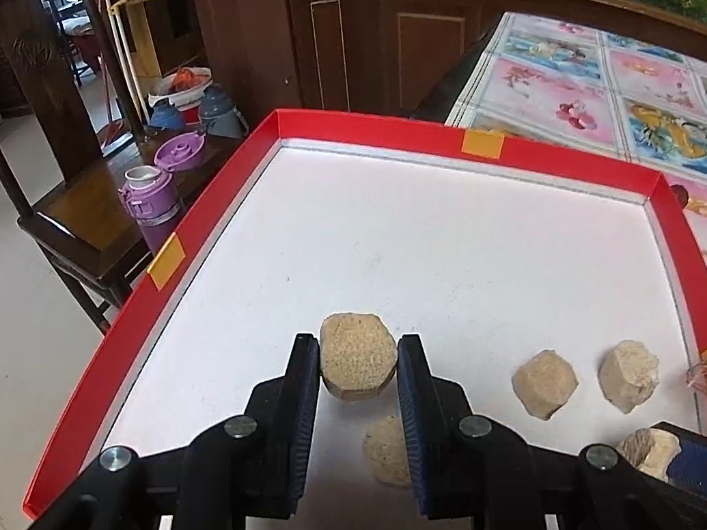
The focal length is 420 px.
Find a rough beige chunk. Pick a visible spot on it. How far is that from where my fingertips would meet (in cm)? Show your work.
Where the fingertips would meet: pixel (357, 347), depth: about 13.1 cm
Rough beige chunk: pixel (356, 343), depth: about 11.6 cm
Ahead = object depth - fingertip depth = 11.6 - 13.1 = -1.5 cm
Right of the fingertips: about 0.0 cm
Down from the fingertips: about -0.5 cm
Straight-line distance = sqrt(ahead^2 + right^2 + down^2) = sqrt((-1.5)^2 + 0.0^2 + (-0.5)^2) = 1.6 cm
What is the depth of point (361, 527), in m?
0.118
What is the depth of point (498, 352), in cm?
16.7
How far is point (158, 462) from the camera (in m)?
0.068
